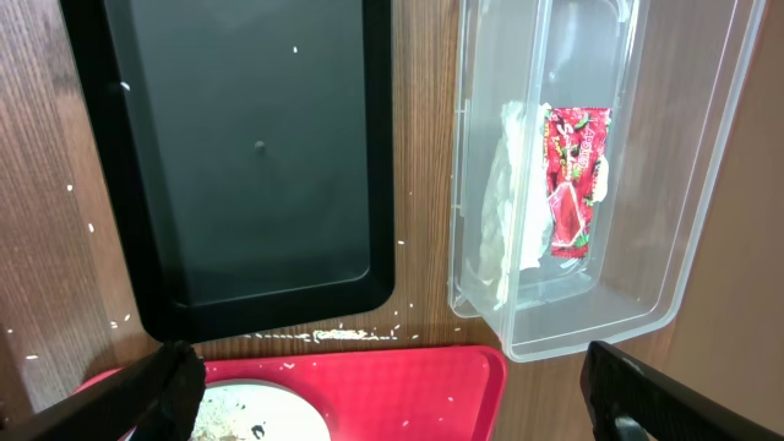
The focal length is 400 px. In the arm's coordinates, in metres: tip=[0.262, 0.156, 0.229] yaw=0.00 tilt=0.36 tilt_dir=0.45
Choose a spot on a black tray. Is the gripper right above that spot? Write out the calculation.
Black tray: pixel (240, 116)
Going straight down, the gripper lands at: (292, 177)
Error right in the image ≈ -0.034 m
Error up in the image ≈ 0.046 m
Image right, in the arm's axes = (cos(yaw), sin(yaw)) = (cos(0.00), sin(0.00)) = (1.000, 0.000)
Image up, in the arm's axes = (-sin(yaw), cos(yaw)) = (0.000, 1.000)
Move = error right · image right + error up · image up = -0.034 · (1.000, 0.000) + 0.046 · (0.000, 1.000) = (-0.034, 0.046) m
New position = tip + move = (0.262, 0.156) + (-0.034, 0.046) = (0.228, 0.202) m
Length of the move = √((-0.034)² + 0.046²) = 0.057 m
Lined up (within 0.02 m)? 0.057 ≥ 0.02, so no
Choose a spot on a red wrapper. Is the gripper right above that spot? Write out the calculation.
Red wrapper: pixel (576, 124)
Going straight down, the gripper lands at: (292, 177)
Error right in the image ≈ 0.232 m
Error up in the image ≈ 0.041 m
Image right, in the arm's axes = (cos(yaw), sin(yaw)) = (cos(0.00), sin(0.00)) = (1.000, 0.000)
Image up, in the arm's axes = (-sin(yaw), cos(yaw)) = (0.000, 1.000)
Move = error right · image right + error up · image up = 0.232 · (1.000, 0.000) + 0.041 · (0.000, 1.000) = (0.232, 0.041) m
New position = tip + move = (0.262, 0.156) + (0.232, 0.041) = (0.494, 0.197) m
Length of the move = √(0.232² + 0.041²) = 0.236 m
Lined up (within 0.02 m)? 0.236 ≥ 0.02, so no
